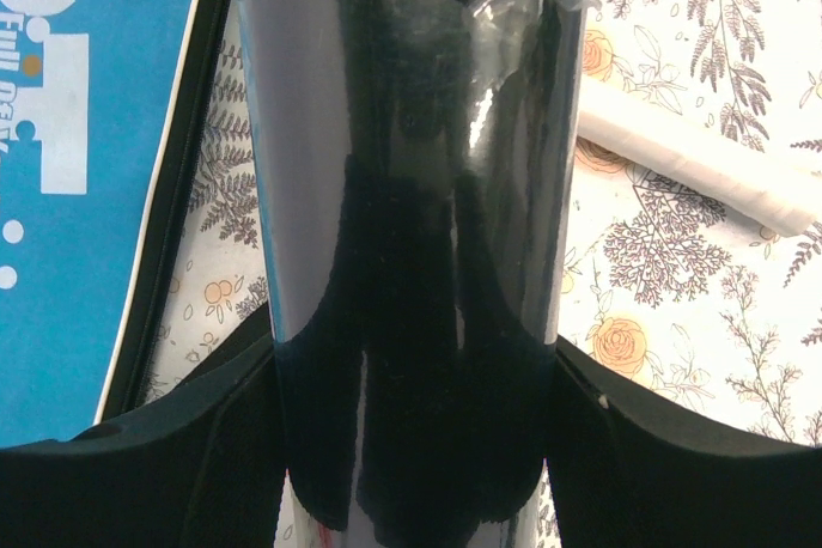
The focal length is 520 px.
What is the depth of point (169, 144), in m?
0.248
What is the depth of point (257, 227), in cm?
27.7
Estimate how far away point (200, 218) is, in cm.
28.0
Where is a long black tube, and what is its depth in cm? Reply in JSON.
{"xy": [412, 74], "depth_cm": 7.3}
